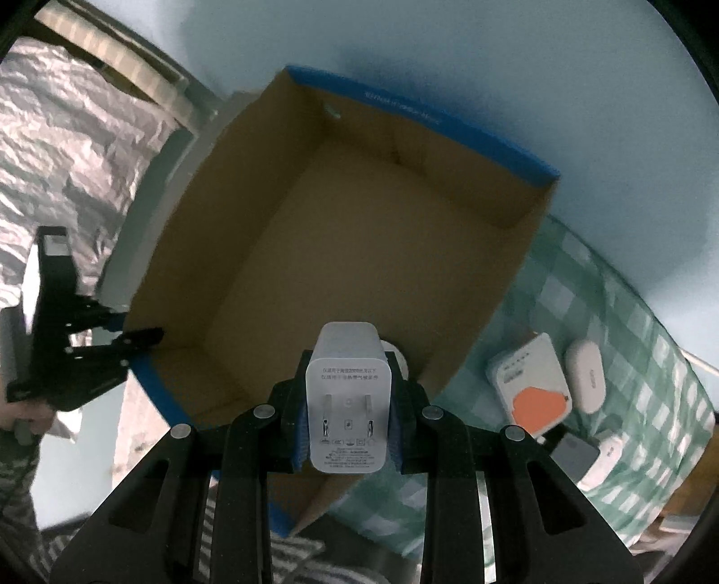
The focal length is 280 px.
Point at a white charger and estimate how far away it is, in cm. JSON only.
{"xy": [347, 400], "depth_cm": 8.5}
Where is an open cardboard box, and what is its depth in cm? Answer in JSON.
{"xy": [360, 234], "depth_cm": 25.7}
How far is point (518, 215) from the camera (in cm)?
18.3
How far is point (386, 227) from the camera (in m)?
0.25
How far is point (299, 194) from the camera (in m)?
0.28
